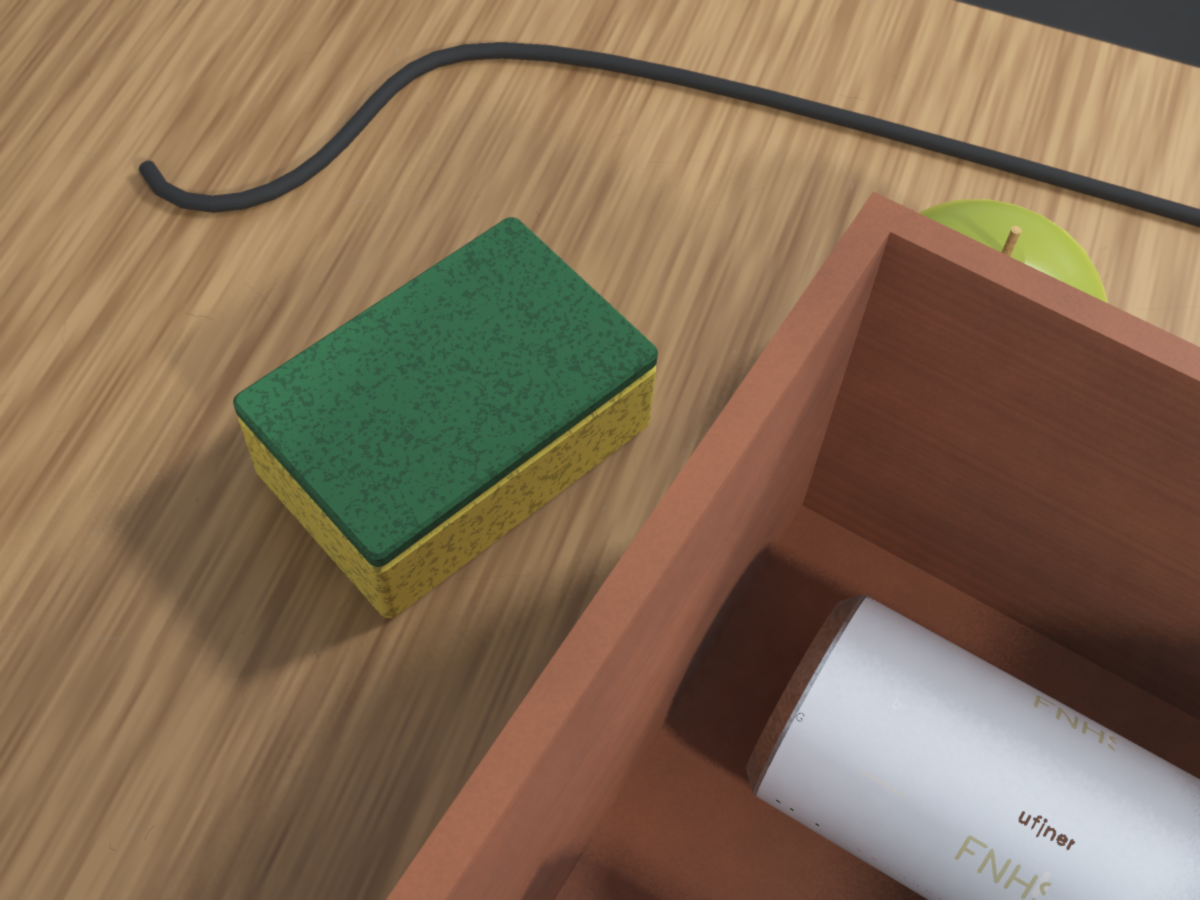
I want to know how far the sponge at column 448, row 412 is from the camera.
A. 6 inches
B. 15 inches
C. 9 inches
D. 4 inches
B. 15 inches
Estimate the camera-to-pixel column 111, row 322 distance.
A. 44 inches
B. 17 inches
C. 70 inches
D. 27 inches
B. 17 inches
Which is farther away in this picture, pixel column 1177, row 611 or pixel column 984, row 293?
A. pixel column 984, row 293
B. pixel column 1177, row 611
B. pixel column 1177, row 611
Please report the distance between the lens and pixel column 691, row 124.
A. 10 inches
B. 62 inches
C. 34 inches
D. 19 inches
D. 19 inches
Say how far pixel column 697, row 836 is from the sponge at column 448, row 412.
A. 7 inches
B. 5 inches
B. 5 inches
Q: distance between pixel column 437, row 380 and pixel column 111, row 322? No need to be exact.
4 inches
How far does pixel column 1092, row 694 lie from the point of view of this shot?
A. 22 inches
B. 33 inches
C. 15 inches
C. 15 inches
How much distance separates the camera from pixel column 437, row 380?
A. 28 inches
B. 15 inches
B. 15 inches
